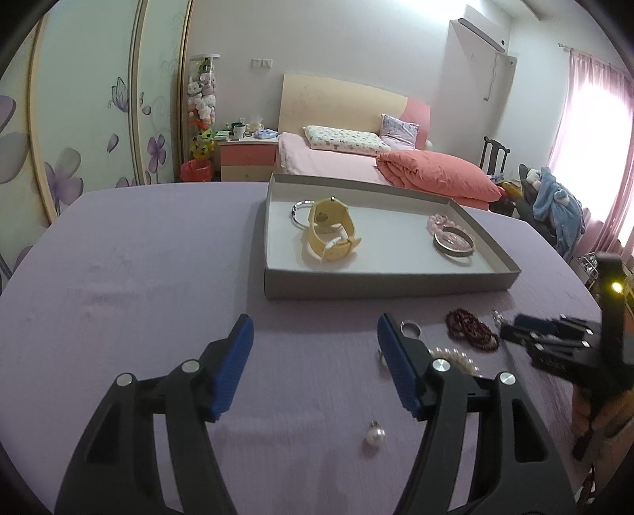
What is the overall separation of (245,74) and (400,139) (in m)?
1.503

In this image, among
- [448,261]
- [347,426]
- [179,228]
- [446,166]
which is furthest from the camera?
[446,166]

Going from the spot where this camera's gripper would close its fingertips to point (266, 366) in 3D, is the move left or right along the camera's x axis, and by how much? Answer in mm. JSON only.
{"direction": "left", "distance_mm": 35}

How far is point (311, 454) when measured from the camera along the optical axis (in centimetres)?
11.3

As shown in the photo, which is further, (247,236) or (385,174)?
(385,174)

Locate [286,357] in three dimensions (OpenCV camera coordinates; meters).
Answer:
(-0.022, 0.072, 0.166)

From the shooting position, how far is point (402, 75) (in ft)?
5.674

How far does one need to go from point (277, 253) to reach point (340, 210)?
0.093 meters

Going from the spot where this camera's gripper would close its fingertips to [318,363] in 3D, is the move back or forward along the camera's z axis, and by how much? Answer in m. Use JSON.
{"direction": "forward", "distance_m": 0.036}

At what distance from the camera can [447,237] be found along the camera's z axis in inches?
12.53

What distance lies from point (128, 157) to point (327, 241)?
53.78 inches

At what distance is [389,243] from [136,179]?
149.3 centimetres

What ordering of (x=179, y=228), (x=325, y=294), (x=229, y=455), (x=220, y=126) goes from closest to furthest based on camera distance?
(x=229, y=455) → (x=325, y=294) → (x=179, y=228) → (x=220, y=126)

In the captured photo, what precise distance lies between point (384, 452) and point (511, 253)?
0.431 meters

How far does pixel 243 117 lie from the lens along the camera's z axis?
1795 millimetres

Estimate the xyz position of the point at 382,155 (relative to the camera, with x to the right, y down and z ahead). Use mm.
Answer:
(444, -689, 1493)

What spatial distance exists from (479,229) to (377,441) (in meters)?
0.349

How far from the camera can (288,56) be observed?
1.510 m

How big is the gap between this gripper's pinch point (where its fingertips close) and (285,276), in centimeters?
6.4

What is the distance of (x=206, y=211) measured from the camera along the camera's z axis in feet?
0.988

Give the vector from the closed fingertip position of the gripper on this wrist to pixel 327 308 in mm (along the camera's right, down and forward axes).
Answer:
(10, 9, 77)

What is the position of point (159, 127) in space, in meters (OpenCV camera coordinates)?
(-1.097, -0.912, 1.256)

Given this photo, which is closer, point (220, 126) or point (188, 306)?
point (188, 306)

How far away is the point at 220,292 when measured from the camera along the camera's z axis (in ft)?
0.666

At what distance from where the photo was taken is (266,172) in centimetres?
183.8

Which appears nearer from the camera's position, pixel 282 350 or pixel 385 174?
pixel 282 350

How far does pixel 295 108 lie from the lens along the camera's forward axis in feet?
5.870
